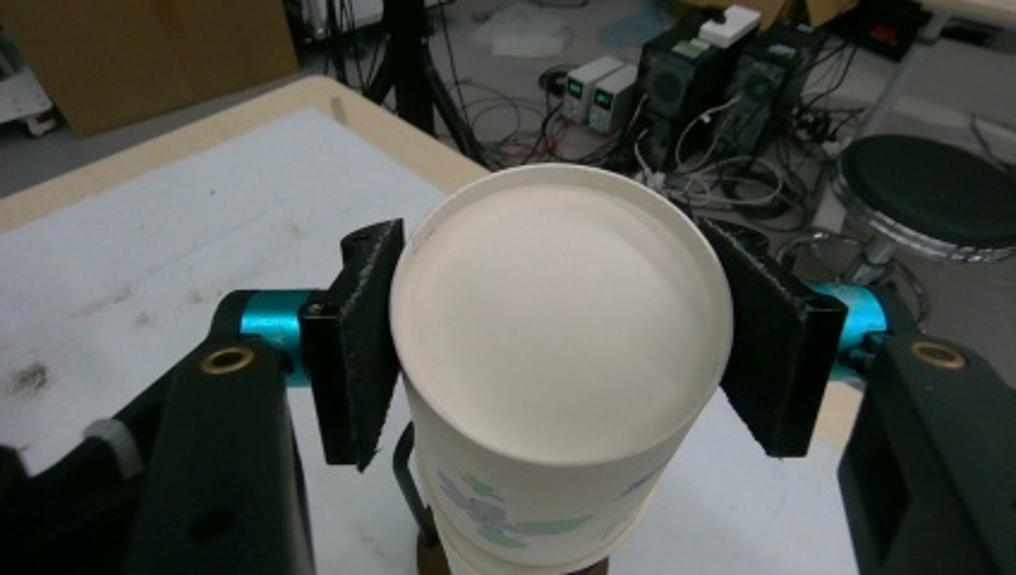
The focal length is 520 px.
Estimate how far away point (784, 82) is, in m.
1.414
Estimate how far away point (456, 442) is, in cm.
8.5
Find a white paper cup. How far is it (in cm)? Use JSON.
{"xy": [561, 322], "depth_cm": 9.1}
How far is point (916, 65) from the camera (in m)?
1.283
